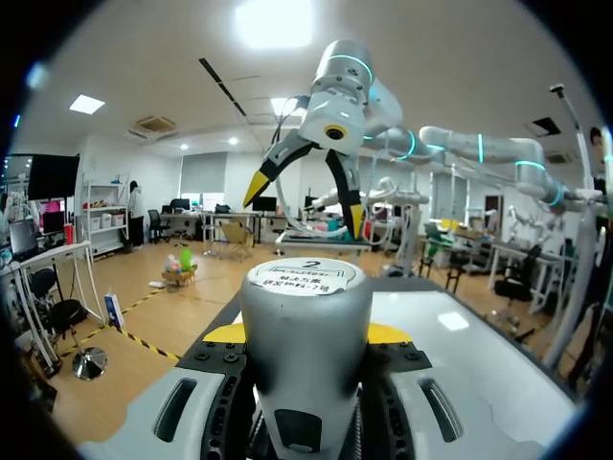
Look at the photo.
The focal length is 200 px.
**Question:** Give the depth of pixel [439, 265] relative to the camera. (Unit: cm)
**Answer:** 335.2

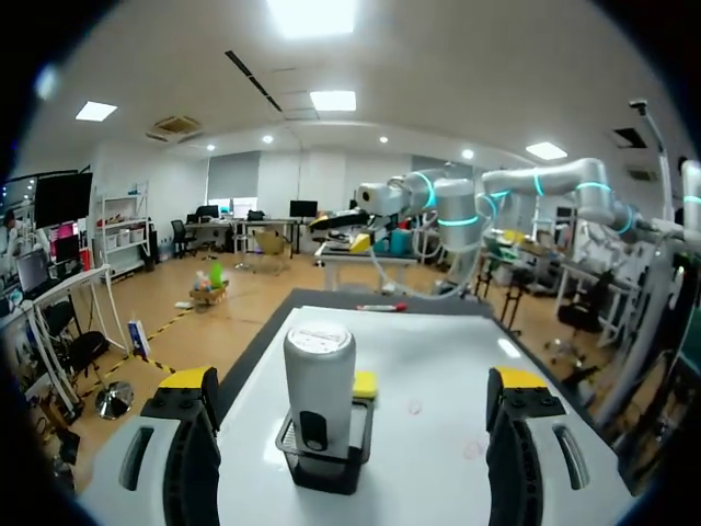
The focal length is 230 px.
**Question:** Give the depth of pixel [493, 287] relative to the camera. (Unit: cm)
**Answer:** 346.2

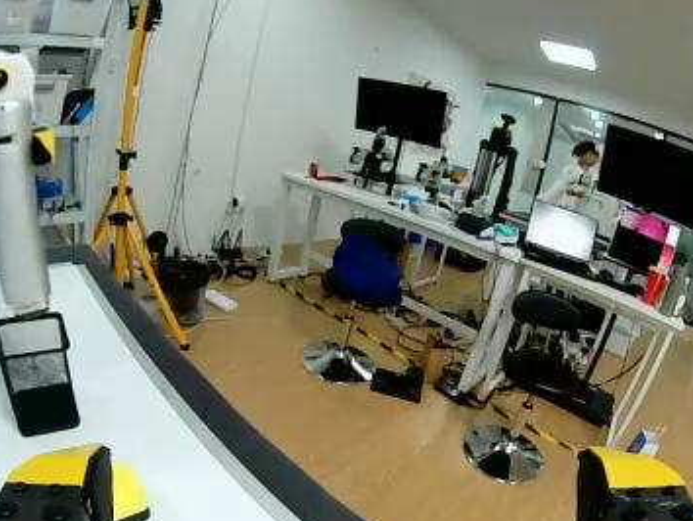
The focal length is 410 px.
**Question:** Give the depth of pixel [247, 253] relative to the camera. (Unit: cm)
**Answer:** 316.7

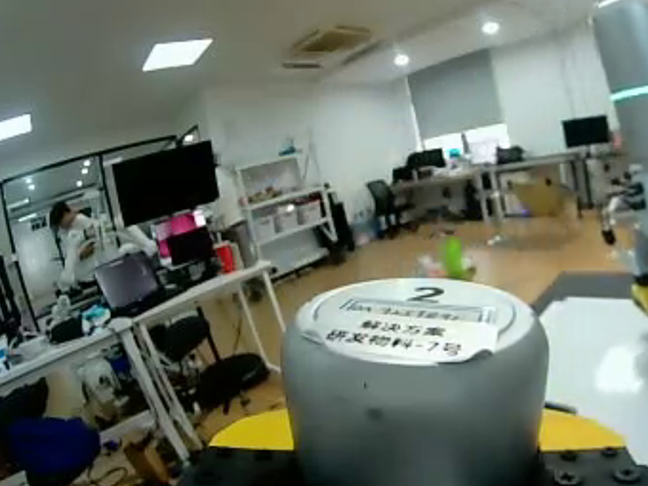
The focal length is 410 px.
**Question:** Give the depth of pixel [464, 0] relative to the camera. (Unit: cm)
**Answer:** 338.4

